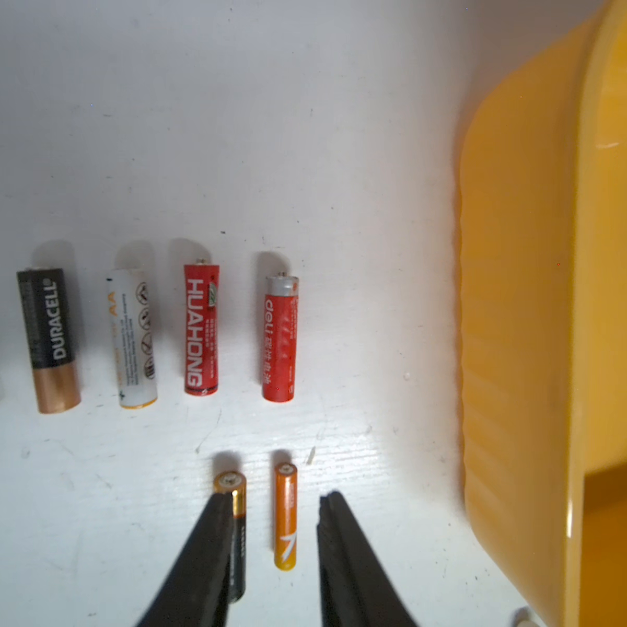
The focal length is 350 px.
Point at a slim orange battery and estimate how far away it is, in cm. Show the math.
Pixel: (286, 515)
Edges: (286, 462), (286, 571)
Apparent span = 571 − 462 = 109 px
Real span ≈ 4.5 cm
Depth = focal length × real span / apparent span = 350 × 4.5 / 109 = 14.4 cm
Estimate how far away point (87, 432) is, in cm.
13.9
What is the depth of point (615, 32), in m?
0.092
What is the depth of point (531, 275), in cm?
11.8
